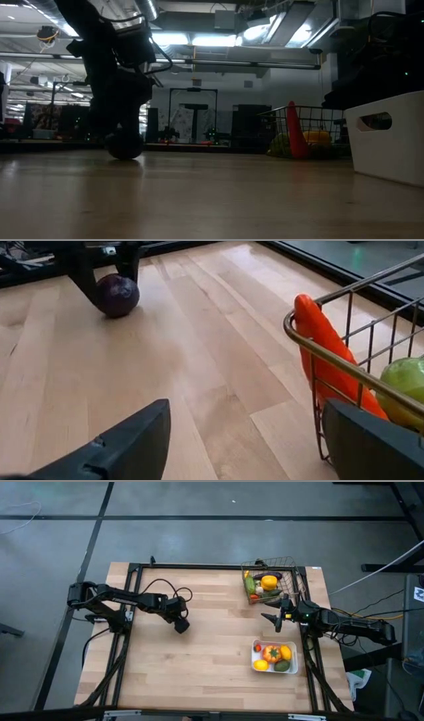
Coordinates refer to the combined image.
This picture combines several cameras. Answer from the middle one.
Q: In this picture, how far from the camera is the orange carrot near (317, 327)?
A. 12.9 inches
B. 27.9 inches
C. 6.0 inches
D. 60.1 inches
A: C
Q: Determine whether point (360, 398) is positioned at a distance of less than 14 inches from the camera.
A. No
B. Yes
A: B
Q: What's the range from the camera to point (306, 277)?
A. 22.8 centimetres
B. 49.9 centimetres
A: B
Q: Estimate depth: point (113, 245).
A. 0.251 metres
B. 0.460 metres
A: B
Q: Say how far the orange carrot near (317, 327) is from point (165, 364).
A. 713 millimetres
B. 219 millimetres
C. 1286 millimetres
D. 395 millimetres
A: B
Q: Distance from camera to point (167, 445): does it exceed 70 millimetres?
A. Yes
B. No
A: A
